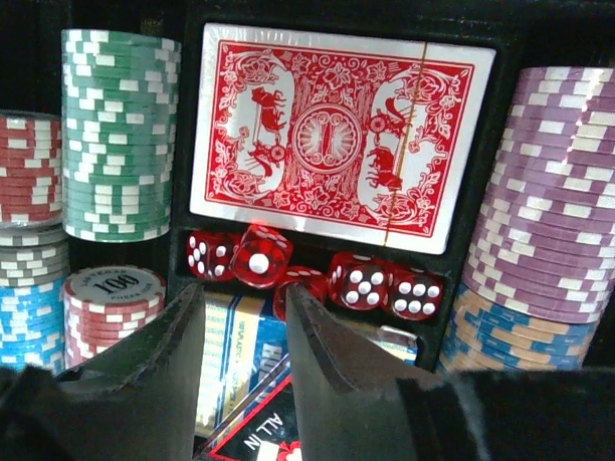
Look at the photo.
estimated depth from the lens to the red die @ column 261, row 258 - 15.2 centimeters
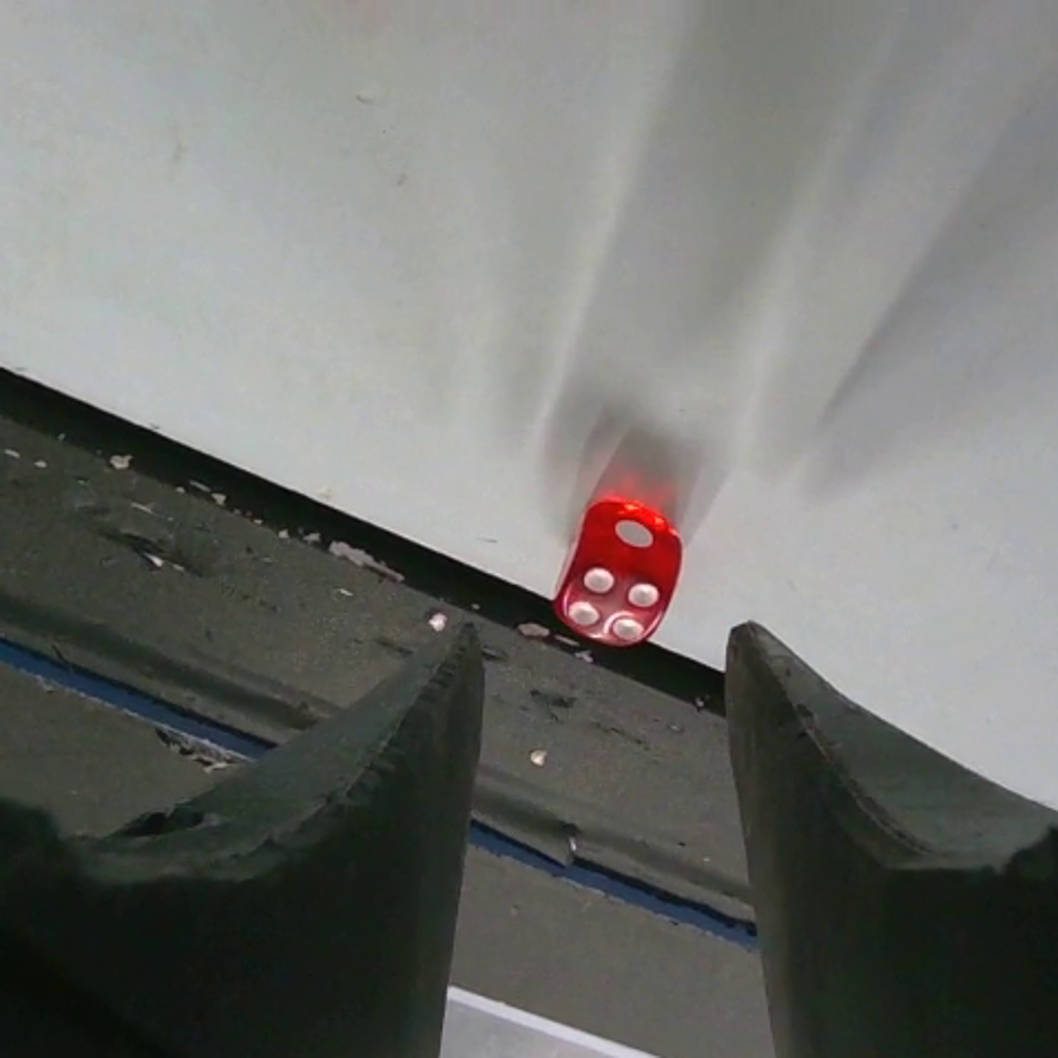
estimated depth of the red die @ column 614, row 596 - 15.7 centimeters
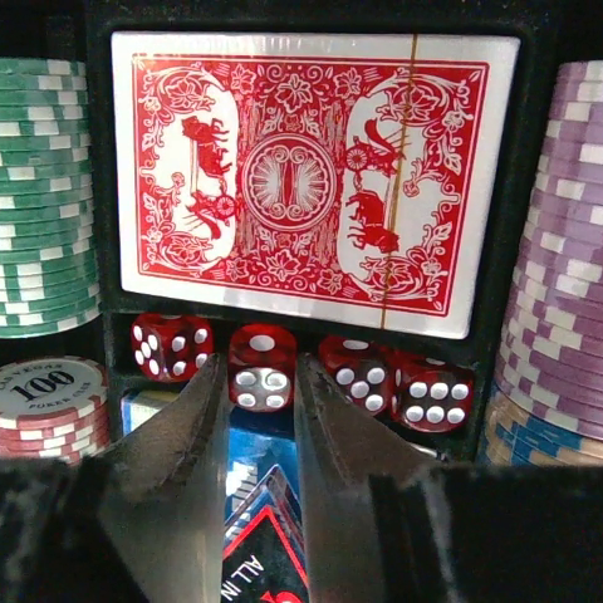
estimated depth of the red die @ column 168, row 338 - 14.9 centimeters
